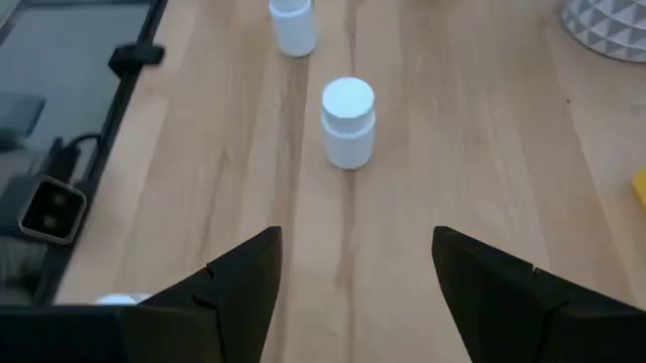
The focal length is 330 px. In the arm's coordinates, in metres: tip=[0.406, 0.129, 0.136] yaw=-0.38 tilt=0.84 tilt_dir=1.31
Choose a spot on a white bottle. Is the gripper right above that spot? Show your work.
White bottle: at (348, 120)
Going straight down, the gripper lands at: (365, 298)
Error right in the image ≈ -0.006 m
Error up in the image ≈ 0.105 m
Image right, in the arm's axes = (cos(yaw), sin(yaw)) = (cos(-0.38), sin(-0.38)) = (0.929, -0.371)
Image up, in the arm's axes = (-sin(yaw), cos(yaw)) = (0.371, 0.929)
Move = error right · image right + error up · image up = -0.006 · (0.929, -0.371) + 0.105 · (0.371, 0.929) = (0.033, 0.100) m
New position = tip + move = (0.406, 0.129) + (0.033, 0.100) = (0.439, 0.229) m
Distance to move = √(0.033² + 0.100²) = 0.105 m
Lined up (within 0.02 m)? 0.105 ≥ 0.02, so no
